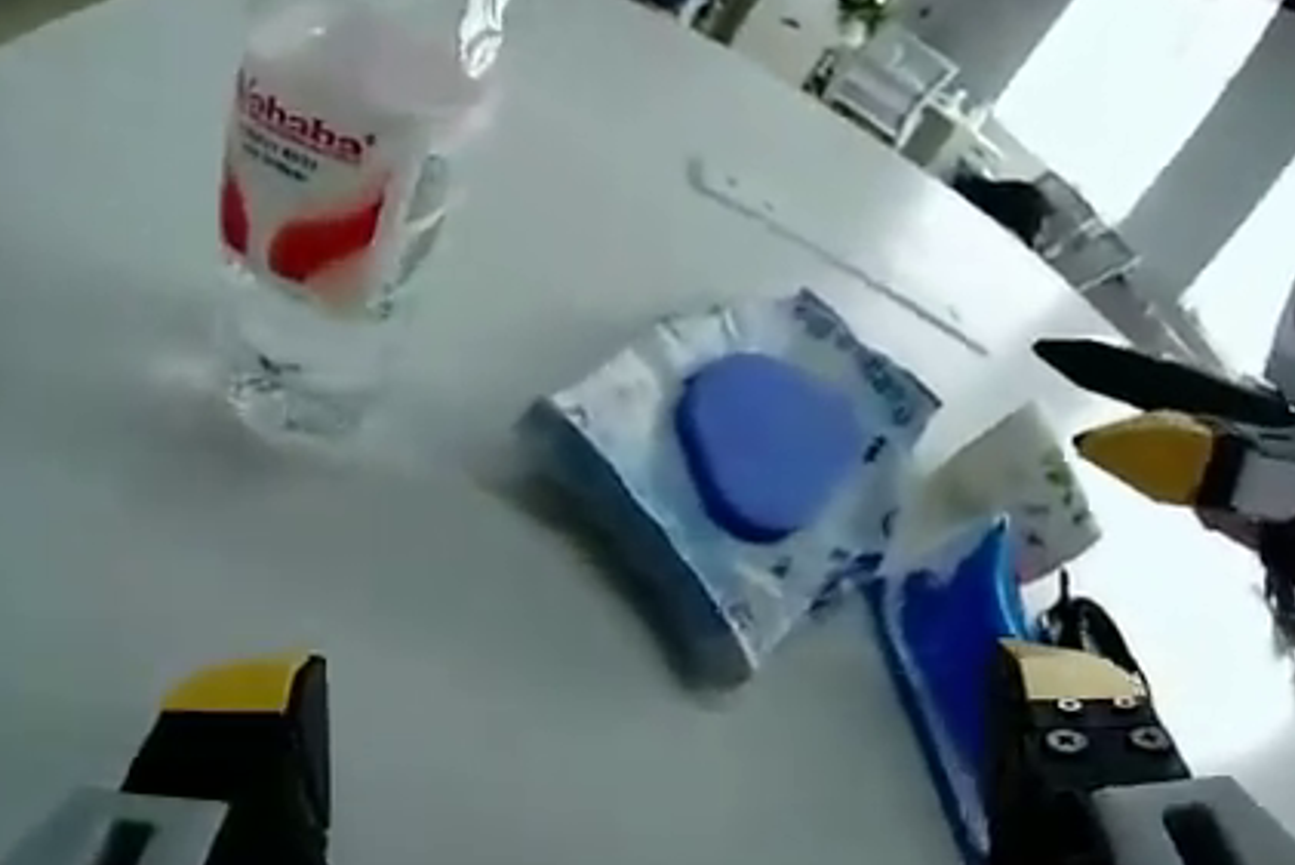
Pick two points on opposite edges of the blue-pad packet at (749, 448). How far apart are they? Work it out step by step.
Actual size ≈ 12.9 cm
Edge pixels: (664, 322), (845, 590)
Size in the image = √((845 − 664)² + (590 − 322)²) = 323 px
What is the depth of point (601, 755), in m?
0.152
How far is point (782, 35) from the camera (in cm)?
276.1
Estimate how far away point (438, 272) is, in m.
0.250
